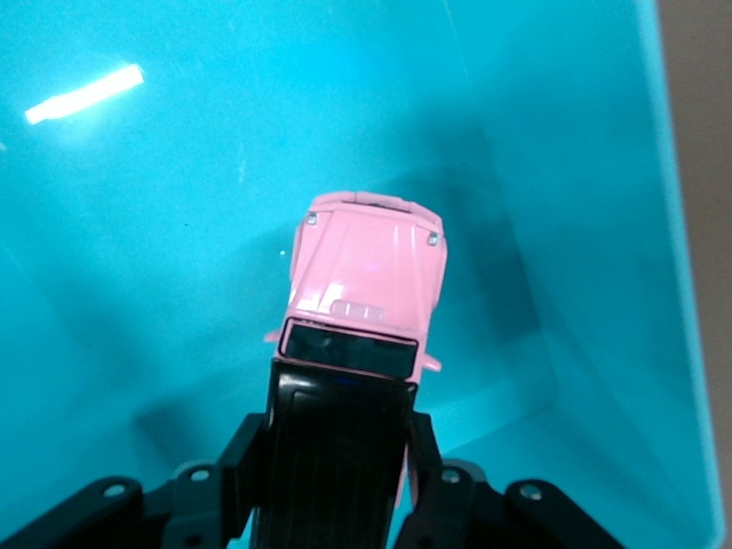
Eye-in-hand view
Is pixel x=550, y=98 less than 200 mm away from where the picture was taken?
[a] No
[b] Yes
Answer: [b] Yes
Distance of pixel x=333, y=320 relative to pixel x=550, y=98?
[a] 107 mm
[b] 50 mm
[c] 480 mm
[d] 226 mm
Answer: [a] 107 mm
In this picture, how far from the camera is pixel x=333, y=320?
[a] 132 mm
[b] 70 mm
Answer: [a] 132 mm
Which sits in front relative to the camera, pixel x=328, y=31 or pixel x=122, y=350?
[a] pixel x=328, y=31
[b] pixel x=122, y=350
Answer: [a] pixel x=328, y=31
Is pixel x=144, y=238 at less than 430 mm from the camera?
[a] No
[b] Yes
Answer: [b] Yes
Say the depth of pixel x=217, y=371.
[a] 440 mm
[b] 1655 mm
[c] 227 mm
[d] 854 mm
Answer: [c] 227 mm
